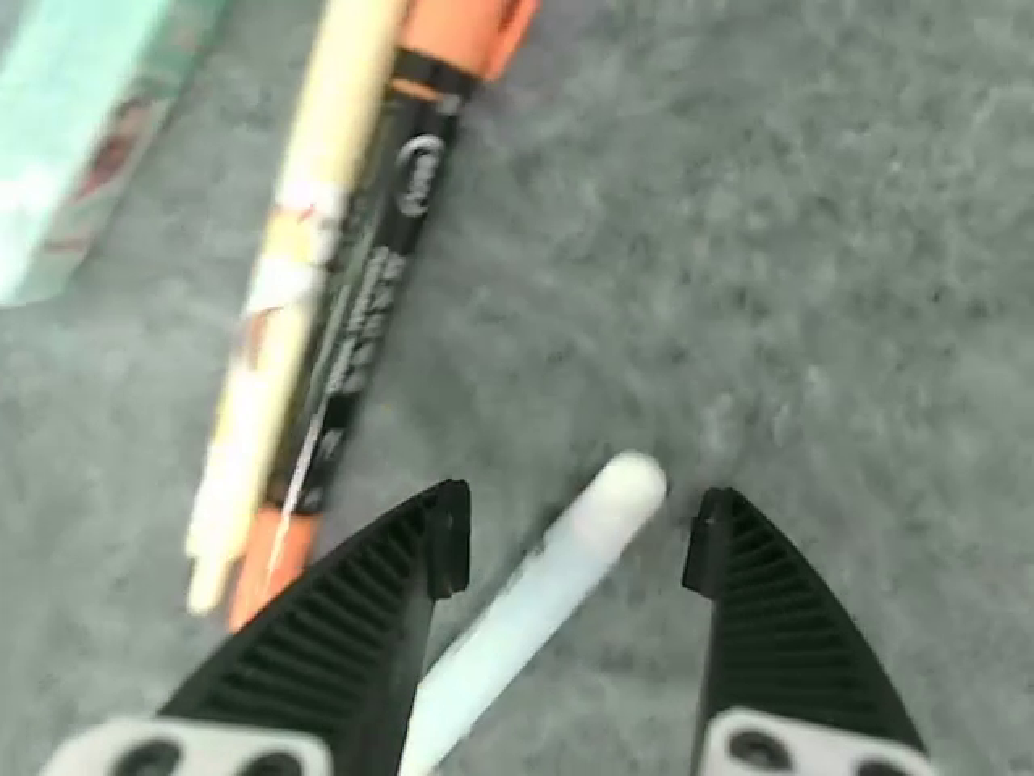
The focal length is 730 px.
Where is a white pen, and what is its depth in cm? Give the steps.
Pixel: (533, 603)
Opposite edges: (499, 592), (550, 636)
Size in the image = sqrt((550 - 499)^2 + (636 - 592)^2) = 67 px
True size: about 1.2 cm
Depth = focal length * true size / size in the image = 730 * 1.2 / 67 = 13.1 cm
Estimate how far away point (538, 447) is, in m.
0.128
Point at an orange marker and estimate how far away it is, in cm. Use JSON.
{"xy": [388, 241], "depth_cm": 11.9}
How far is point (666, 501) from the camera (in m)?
0.129
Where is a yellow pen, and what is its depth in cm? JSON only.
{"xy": [299, 269], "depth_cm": 11.9}
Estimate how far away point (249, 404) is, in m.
0.124
